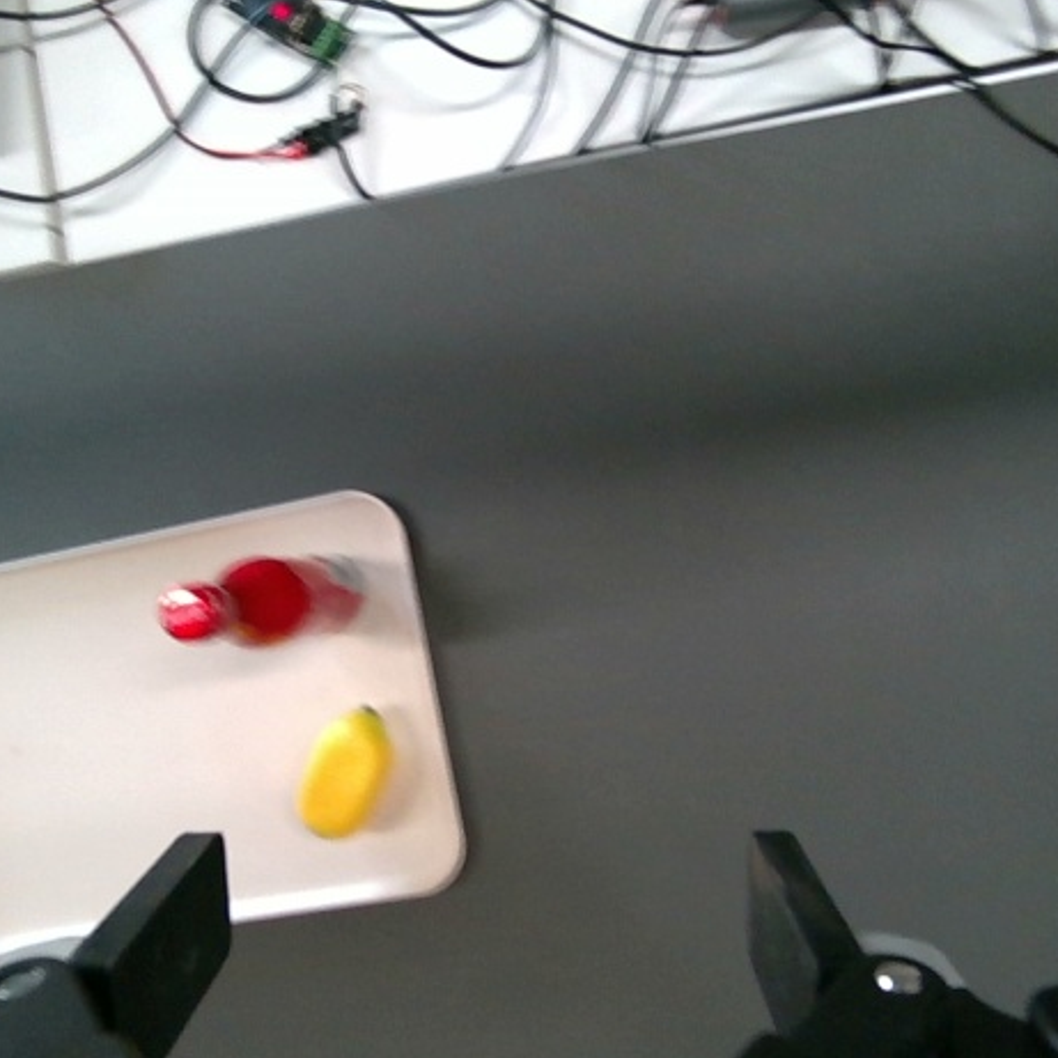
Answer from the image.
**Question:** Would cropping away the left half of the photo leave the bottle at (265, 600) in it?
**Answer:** No.

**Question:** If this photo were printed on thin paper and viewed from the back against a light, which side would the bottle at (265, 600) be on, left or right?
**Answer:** Right.

